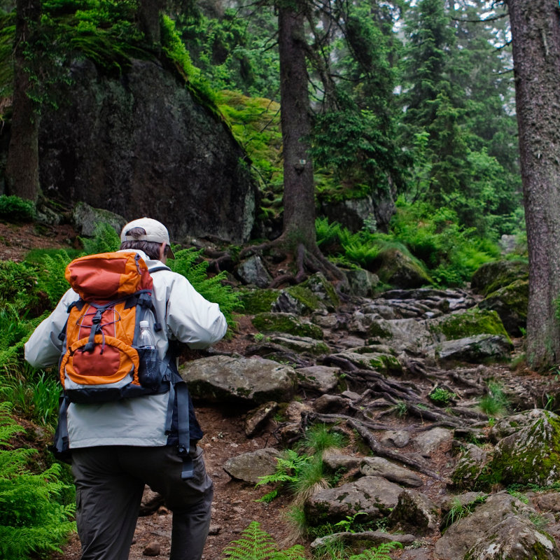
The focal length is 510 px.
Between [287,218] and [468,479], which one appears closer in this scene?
[468,479]

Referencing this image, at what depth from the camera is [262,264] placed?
12.0 metres

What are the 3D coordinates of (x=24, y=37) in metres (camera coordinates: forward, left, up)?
(9.22, 4.64, 4.40)

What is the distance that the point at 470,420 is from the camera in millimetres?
5766

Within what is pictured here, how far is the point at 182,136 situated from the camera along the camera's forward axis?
12.6 metres

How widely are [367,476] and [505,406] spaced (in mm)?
2795

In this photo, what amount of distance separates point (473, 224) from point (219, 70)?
12535mm

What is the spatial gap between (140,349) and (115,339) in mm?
122

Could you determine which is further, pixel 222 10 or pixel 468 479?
pixel 222 10

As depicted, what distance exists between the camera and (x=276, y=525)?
4.29m

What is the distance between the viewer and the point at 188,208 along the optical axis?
12.7 m

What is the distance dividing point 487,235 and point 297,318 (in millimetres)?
14940

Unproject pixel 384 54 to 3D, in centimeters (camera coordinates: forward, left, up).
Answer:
(2222, -458, 987)

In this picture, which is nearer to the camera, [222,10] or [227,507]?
[227,507]

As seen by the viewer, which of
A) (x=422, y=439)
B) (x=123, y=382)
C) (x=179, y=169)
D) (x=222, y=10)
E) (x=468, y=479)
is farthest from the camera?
(x=222, y=10)

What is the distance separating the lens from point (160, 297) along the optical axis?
102 inches

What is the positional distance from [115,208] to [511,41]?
8341mm

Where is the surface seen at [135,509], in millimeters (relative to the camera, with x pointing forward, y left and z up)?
(2637, 750, -1190)

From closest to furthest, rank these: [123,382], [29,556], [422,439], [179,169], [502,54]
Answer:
[123,382] → [29,556] → [422,439] → [179,169] → [502,54]

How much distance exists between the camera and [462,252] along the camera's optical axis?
55.7 feet

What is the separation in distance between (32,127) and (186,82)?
460 cm

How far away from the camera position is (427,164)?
19.9 metres

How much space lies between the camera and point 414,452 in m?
5.02
